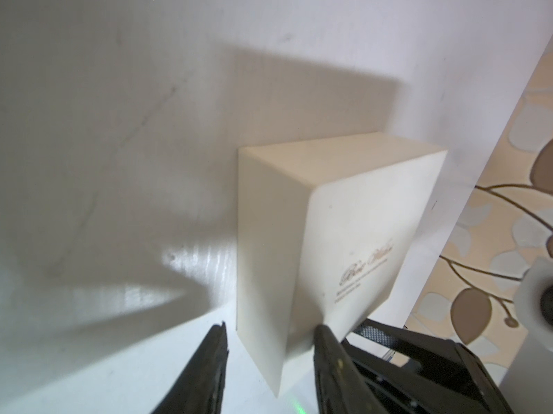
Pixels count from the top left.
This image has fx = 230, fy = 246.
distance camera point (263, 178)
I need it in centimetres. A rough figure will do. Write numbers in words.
seven centimetres
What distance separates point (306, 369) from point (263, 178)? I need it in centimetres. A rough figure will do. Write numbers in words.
nine centimetres
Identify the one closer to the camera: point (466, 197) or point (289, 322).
point (289, 322)
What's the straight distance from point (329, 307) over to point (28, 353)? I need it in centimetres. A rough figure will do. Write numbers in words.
ten centimetres
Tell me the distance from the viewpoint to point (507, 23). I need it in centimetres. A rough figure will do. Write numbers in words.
eighteen centimetres
